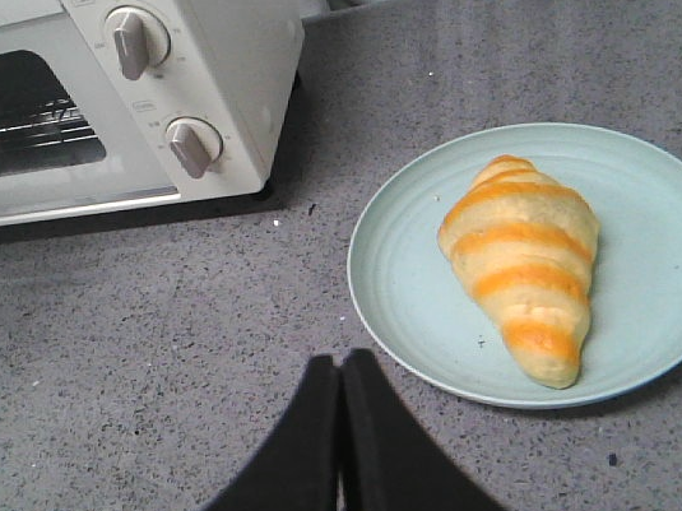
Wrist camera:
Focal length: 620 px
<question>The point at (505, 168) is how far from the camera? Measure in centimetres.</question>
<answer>Its depth is about 36 centimetres.</answer>
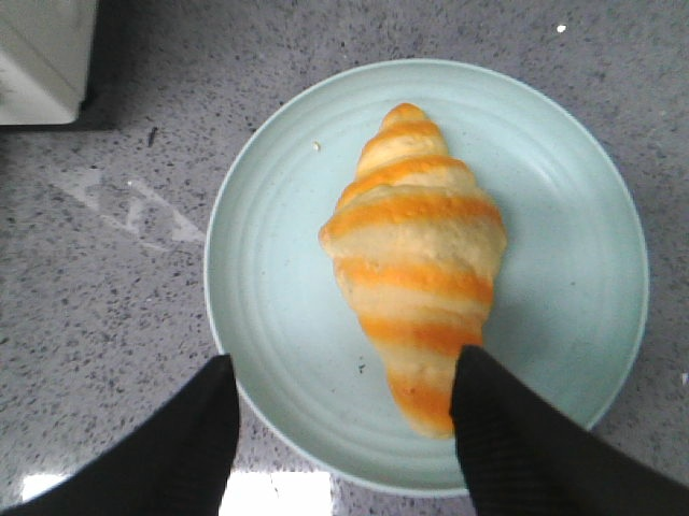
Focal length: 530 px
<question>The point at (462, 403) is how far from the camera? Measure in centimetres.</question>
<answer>Its depth is about 11 centimetres.</answer>
